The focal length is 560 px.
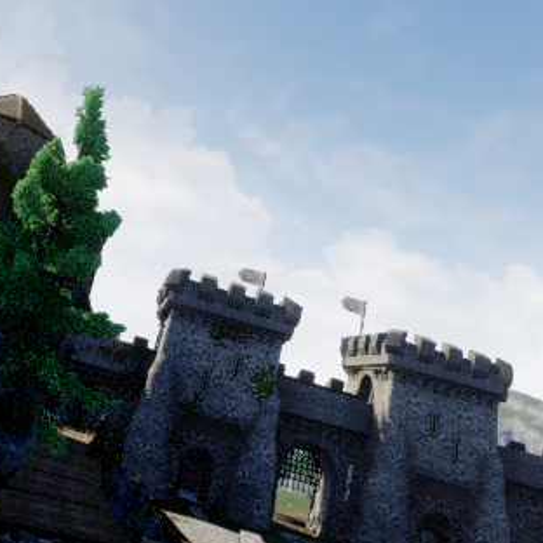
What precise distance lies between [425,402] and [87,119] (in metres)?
45.2

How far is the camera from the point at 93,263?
12.4 m

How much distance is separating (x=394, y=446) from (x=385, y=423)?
1839mm

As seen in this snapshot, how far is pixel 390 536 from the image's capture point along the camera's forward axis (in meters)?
48.9

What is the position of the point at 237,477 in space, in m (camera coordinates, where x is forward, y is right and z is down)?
(46.79, -3.05, 15.34)

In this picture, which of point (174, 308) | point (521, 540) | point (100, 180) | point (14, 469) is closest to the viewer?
point (14, 469)

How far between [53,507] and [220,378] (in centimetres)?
3548

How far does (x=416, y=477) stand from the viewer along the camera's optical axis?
51008mm

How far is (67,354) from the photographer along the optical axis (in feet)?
74.3

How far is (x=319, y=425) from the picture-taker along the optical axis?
5288cm

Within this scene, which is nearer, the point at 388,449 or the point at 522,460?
the point at 388,449

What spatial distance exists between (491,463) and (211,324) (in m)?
26.0

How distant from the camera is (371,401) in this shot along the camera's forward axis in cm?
5497

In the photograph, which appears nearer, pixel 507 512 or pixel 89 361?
pixel 89 361

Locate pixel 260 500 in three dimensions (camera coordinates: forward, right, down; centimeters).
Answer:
(4681, -133, 1683)

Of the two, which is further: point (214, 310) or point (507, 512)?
point (507, 512)

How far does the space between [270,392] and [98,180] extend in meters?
38.1

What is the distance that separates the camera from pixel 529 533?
5511cm

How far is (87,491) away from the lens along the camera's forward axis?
15619mm

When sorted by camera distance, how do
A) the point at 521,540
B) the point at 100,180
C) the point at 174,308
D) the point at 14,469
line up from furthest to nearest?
the point at 521,540 → the point at 174,308 → the point at 100,180 → the point at 14,469

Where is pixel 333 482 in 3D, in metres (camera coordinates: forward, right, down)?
(52.68, 4.68, 17.21)

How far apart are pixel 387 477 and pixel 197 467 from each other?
1646 centimetres

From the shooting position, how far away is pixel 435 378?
174 ft
